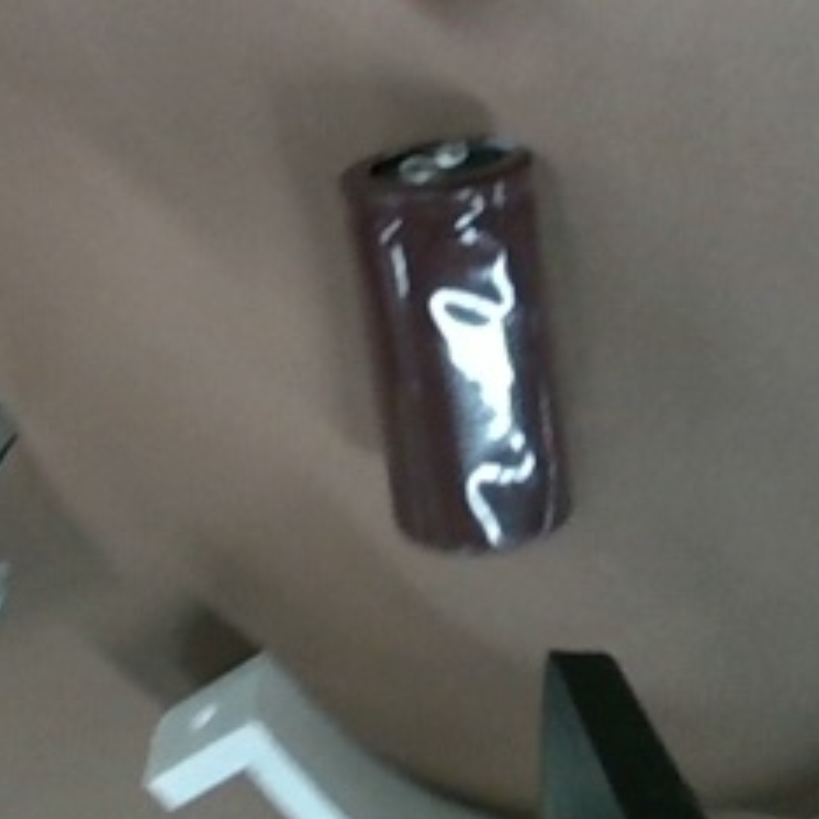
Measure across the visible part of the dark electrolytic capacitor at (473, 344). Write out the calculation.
Physical size ≈ 2.6 cm
Edges: (377, 356), (547, 336)
Size in pixels = √((547 − 377)² + (356 − 336)²) = 171 px
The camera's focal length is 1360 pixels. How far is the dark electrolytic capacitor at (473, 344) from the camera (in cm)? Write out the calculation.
Depth = focal length × physical size ÷ size in pixels = 1360 × 2.6 ÷ 171 = 20.7 cm
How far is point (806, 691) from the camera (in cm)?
24.0
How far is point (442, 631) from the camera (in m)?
0.25
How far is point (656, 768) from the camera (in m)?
0.12
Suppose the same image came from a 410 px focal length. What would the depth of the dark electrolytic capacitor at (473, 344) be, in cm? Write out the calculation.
Depth = focal length × physical size ÷ size in pixels = 410 × 2.6 ÷ 171 = 6.2 cm
